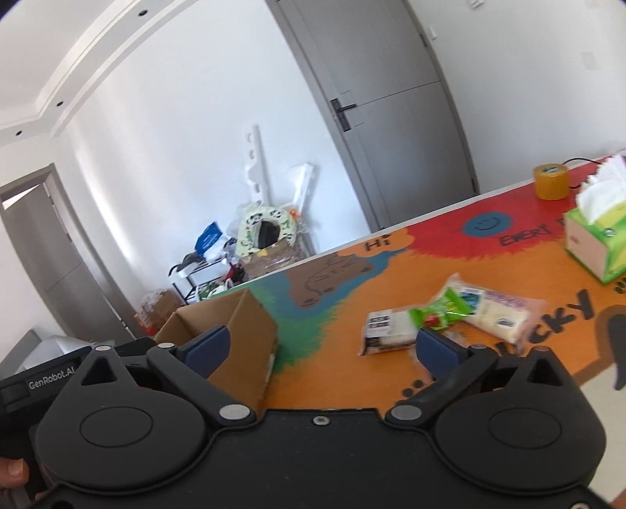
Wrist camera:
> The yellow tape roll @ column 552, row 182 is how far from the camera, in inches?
15.6 inches
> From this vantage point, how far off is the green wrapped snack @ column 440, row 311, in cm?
28.8 centimeters
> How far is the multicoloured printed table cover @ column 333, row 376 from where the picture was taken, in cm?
32.3 centimeters
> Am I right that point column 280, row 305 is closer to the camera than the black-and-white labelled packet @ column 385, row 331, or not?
no
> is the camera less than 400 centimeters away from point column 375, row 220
yes
